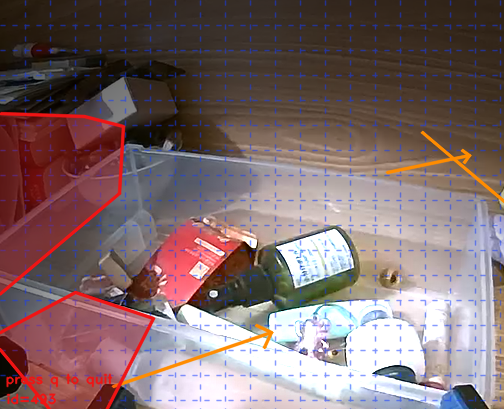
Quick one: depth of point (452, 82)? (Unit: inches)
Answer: 13.1 in
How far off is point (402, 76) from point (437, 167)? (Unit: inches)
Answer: 3.2 in
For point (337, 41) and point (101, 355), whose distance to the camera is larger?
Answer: point (337, 41)
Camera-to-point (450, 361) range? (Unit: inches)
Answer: 8.8 in
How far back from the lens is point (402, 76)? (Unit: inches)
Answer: 13.7 in
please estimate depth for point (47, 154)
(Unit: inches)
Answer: 15.3 in
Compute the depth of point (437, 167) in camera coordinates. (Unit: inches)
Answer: 14.5 in
